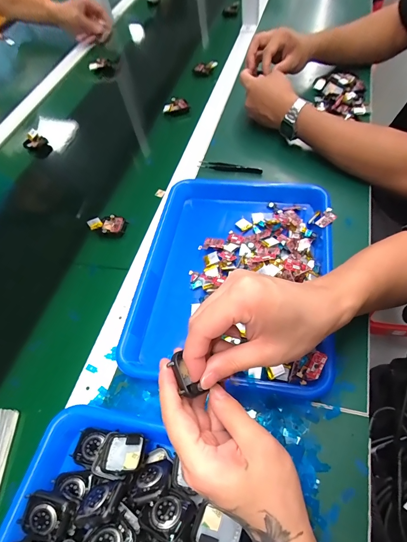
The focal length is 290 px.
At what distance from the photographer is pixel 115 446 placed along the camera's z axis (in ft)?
0.92

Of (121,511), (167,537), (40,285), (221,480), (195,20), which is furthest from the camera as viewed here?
(195,20)

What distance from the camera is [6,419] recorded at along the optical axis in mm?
327

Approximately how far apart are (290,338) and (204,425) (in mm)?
100

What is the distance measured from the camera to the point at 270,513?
0.522ft

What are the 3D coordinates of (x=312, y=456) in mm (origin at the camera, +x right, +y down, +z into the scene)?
(114, 195, 263)

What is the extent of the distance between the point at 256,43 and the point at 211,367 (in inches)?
25.64

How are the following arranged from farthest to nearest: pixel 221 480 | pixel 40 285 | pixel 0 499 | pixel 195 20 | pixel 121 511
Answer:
pixel 195 20
pixel 40 285
pixel 0 499
pixel 121 511
pixel 221 480

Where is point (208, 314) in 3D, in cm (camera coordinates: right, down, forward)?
(0.5, 3.2, 19.7)

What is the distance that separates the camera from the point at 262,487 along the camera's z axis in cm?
16.5

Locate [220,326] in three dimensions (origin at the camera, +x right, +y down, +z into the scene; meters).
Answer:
(0.013, 0.040, 0.193)

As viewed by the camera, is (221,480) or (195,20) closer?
(221,480)

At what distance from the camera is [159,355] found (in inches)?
14.18

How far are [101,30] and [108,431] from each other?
0.97 meters

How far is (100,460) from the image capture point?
26.8 cm

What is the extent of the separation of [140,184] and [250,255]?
1150mm

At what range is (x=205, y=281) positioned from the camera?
0.40m

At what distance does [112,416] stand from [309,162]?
1.700 feet

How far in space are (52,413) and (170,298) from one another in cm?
28.1

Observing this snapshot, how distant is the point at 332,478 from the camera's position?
248mm

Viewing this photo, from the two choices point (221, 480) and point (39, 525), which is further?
point (39, 525)

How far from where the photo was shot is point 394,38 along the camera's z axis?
2.225ft

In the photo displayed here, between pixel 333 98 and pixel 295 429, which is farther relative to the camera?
pixel 333 98
